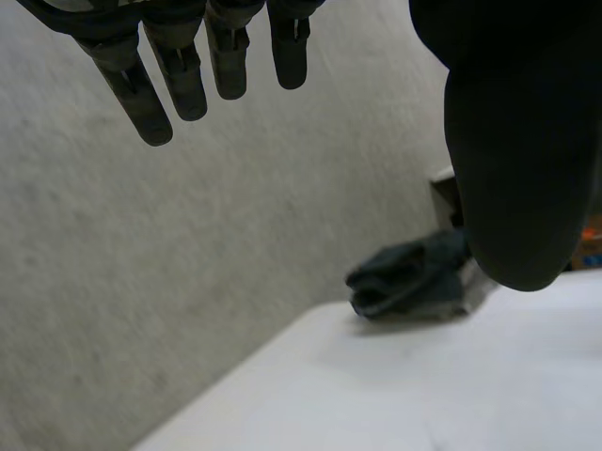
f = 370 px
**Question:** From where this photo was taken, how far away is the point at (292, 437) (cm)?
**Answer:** That's 46.8 cm.

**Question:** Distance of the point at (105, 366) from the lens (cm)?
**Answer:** Looks like 61.7 cm.

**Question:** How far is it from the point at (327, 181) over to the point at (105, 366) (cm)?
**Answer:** Just about 77.7 cm.

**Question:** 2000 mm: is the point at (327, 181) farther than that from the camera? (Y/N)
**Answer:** N

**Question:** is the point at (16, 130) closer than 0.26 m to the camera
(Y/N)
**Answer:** N

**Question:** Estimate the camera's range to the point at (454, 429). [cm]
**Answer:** 37.5 cm.

